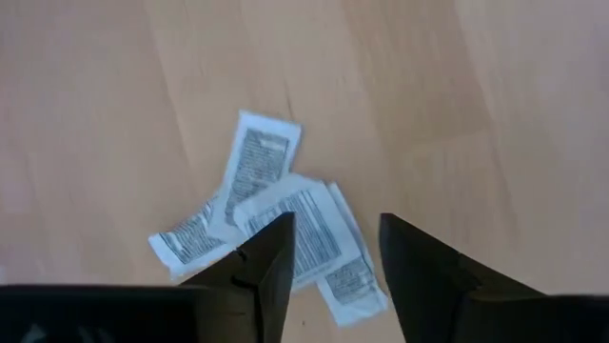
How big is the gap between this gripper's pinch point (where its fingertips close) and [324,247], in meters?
0.04

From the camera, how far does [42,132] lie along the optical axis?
0.545 ft

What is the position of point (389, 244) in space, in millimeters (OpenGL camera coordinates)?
(25, -21, -95)

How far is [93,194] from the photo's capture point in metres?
0.16

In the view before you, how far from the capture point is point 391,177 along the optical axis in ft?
0.45

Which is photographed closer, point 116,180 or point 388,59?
point 388,59

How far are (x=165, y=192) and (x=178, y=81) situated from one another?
2.22 inches

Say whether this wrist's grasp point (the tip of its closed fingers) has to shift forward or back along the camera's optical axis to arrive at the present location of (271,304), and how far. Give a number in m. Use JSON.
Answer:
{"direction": "back", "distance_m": 0.032}

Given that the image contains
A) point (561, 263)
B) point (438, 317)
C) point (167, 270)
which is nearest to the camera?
point (438, 317)

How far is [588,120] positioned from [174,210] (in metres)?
0.19

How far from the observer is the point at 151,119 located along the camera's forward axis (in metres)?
0.16

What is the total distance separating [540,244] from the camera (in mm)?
127

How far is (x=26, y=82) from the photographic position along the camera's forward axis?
167 millimetres

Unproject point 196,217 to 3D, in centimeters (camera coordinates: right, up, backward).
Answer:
(-5.5, -2.1, -15.3)

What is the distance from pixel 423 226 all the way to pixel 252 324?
0.321 ft

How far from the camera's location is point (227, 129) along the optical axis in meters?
0.15

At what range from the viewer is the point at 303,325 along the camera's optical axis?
147 millimetres

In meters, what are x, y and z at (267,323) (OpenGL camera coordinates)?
(-0.010, -0.037, -0.076)

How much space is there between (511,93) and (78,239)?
224mm

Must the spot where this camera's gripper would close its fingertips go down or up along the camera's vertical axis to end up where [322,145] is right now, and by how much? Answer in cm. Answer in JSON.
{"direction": "up", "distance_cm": 3.3}

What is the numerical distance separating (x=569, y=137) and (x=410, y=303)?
4.17 inches

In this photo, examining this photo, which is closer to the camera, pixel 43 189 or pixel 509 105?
pixel 509 105

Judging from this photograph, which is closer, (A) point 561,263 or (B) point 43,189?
(A) point 561,263

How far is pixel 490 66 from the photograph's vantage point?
131 millimetres

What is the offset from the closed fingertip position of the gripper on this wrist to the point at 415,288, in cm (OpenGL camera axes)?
(1.7, -1.0, 3.2)

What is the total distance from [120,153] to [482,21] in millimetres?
183

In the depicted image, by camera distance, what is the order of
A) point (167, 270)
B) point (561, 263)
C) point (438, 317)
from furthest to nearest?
point (167, 270), point (561, 263), point (438, 317)
